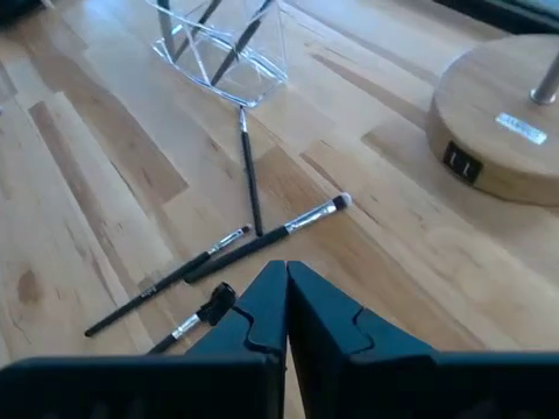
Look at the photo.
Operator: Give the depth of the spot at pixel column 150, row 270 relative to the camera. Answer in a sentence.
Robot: From the look of it, the spot at pixel column 150, row 270 is 11.0 inches from the camera.
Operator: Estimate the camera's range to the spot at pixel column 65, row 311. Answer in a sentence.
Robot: In camera coordinates, the spot at pixel column 65, row 311 has a depth of 10.6 inches.
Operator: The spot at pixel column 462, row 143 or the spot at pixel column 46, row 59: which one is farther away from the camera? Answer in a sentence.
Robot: For the spot at pixel column 462, row 143 versus the spot at pixel column 46, row 59, the deeper object is the spot at pixel column 46, row 59.
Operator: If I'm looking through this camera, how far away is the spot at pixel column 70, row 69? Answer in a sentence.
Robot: From the look of it, the spot at pixel column 70, row 69 is 17.0 inches from the camera.
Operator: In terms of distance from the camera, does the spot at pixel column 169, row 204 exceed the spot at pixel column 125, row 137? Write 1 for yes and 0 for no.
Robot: 0
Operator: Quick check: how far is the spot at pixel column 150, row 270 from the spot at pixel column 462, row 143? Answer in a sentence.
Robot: The vector from the spot at pixel column 150, row 270 to the spot at pixel column 462, row 143 has a length of 9.4 inches.
